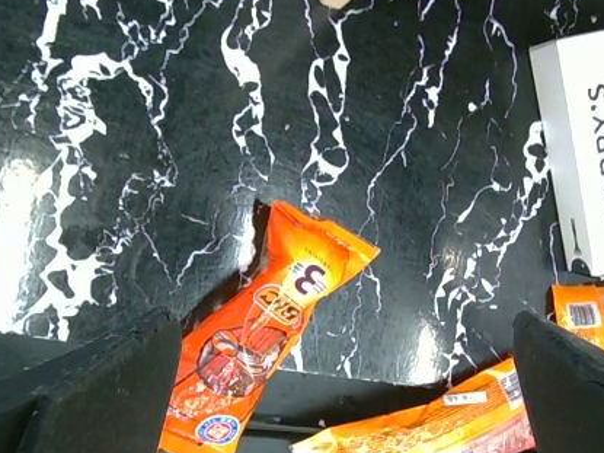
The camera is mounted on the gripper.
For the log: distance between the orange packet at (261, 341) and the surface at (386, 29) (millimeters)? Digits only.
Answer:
211
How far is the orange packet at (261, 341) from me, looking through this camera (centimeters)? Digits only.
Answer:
31.7
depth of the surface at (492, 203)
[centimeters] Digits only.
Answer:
39.3
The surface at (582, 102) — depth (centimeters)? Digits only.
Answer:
36.8
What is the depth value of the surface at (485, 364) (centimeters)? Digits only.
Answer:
39.7
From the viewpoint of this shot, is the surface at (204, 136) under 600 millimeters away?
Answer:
Yes
